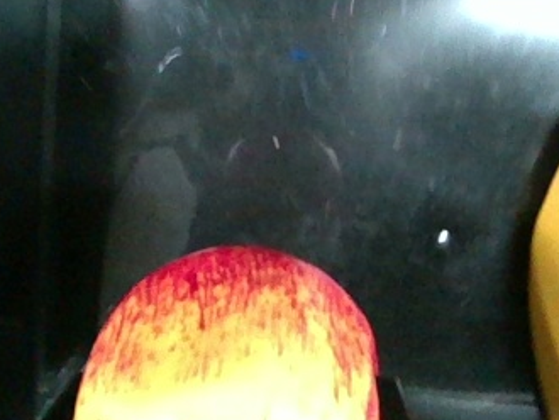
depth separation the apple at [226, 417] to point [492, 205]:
11.7 centimetres.
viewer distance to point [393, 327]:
25.2 centimetres.
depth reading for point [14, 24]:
21.0 centimetres.
